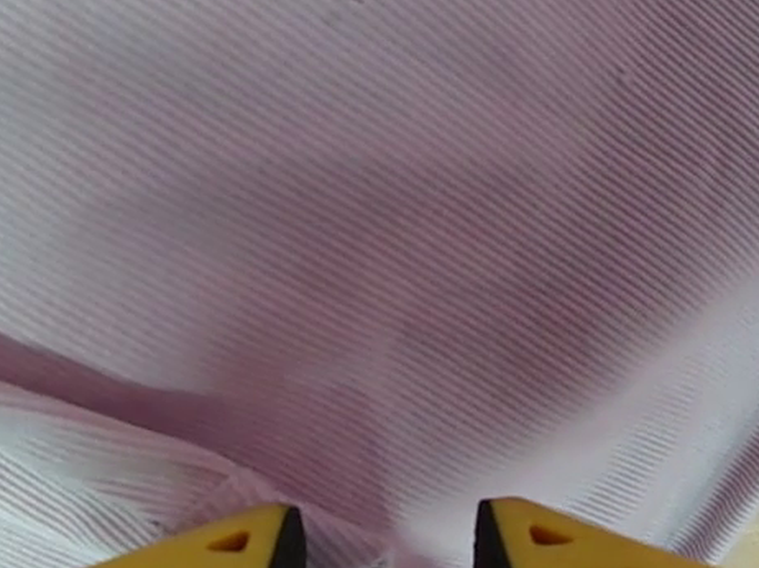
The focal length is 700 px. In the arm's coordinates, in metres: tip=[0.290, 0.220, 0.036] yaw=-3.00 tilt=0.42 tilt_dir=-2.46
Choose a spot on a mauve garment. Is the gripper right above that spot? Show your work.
Mauve garment: pixel (378, 99)
Spot straight below the gripper: (340, 437)
Gap right in the image ≈ 0.007 m
Gap up in the image ≈ 0.057 m
Image right, in the arm's axes = (cos(yaw), sin(yaw)) = (cos(-3.00), sin(-3.00)) = (-0.990, -0.141)
Image up, in the arm's axes = (-sin(yaw), cos(yaw)) = (0.141, -0.990)
Move = gap right × image right + gap up × image up = 0.007 × (-0.990, -0.141) + 0.057 × (0.141, -0.990) = (0.001, -0.057) m
Goal = tip + move = (0.290, 0.220) + (0.001, -0.057) = (0.291, 0.163) m
Length of the move = √(0.001² + (-0.057)²) = 0.057 m
Lined up (within 0.02 m)? 0.057 ≥ 0.02, so no
